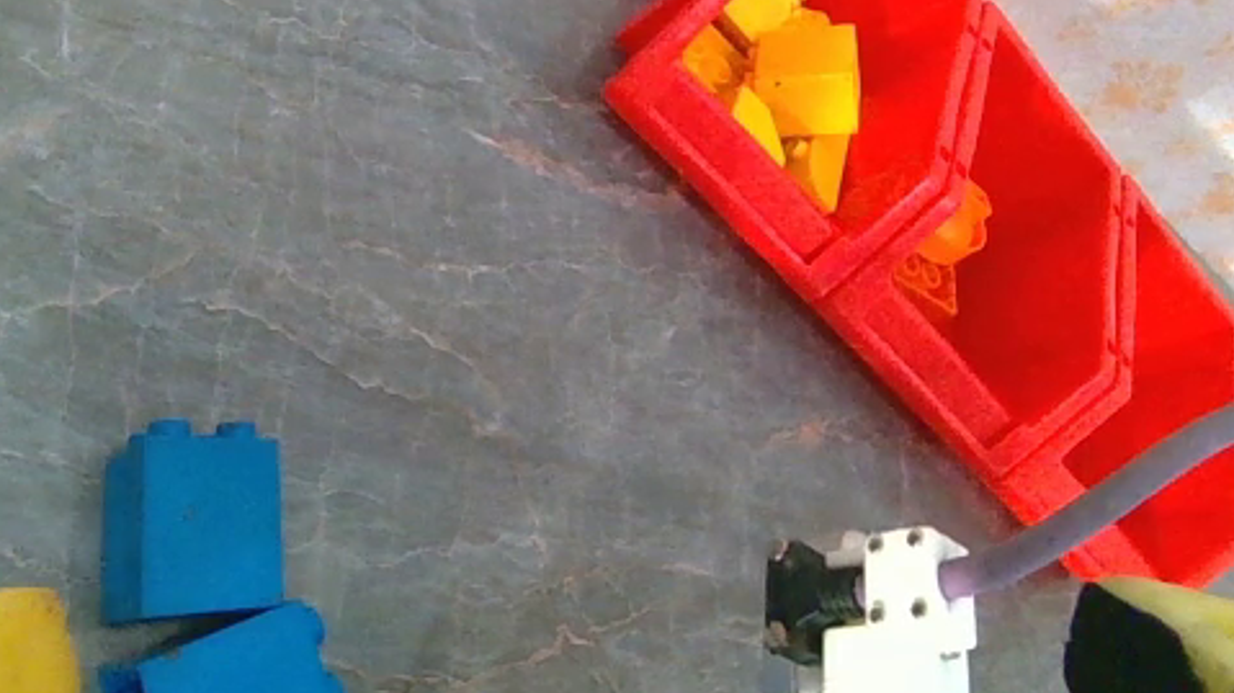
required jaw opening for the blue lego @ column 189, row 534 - 41mm
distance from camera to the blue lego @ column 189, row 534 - 222mm
